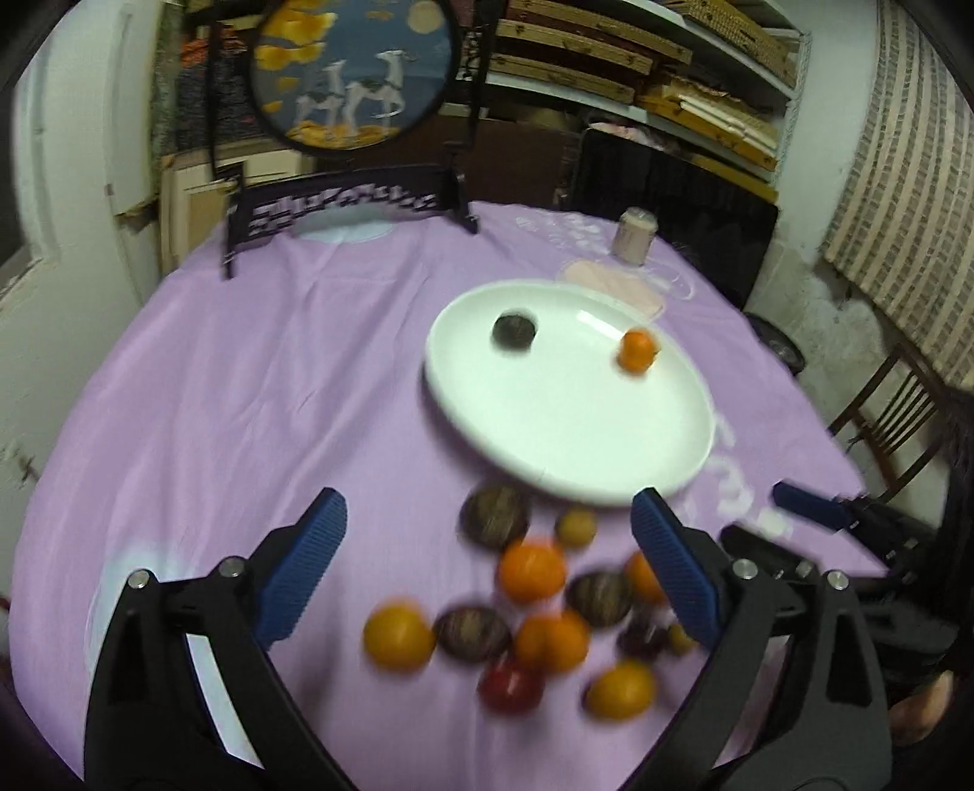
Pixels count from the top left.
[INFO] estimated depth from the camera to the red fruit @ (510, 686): 13.5 centimetres.
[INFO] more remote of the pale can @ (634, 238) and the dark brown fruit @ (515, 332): The pale can.
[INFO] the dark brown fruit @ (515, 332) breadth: 3.9 centimetres.
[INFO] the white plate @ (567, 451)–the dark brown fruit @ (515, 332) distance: 11.8 centimetres.
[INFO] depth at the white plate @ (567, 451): 26.9 centimetres.
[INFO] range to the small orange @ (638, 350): 33.8 centimetres.
